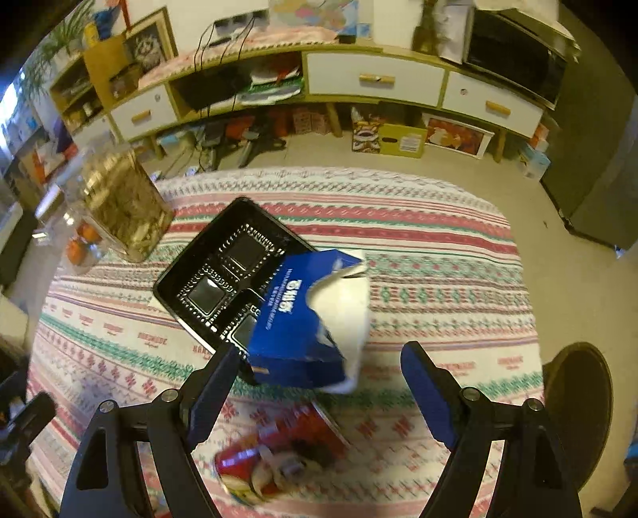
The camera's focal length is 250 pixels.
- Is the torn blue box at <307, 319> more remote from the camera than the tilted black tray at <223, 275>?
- Nope.
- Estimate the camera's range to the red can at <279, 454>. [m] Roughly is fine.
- I'd say 0.11 m.
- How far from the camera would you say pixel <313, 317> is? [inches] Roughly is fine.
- The camera is 6 in from pixel <313, 317>.
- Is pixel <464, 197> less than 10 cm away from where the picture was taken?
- Nope.
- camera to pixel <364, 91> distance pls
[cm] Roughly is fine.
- The depth is 64 cm.
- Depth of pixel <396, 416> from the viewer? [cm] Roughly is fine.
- Depth: 16 cm.
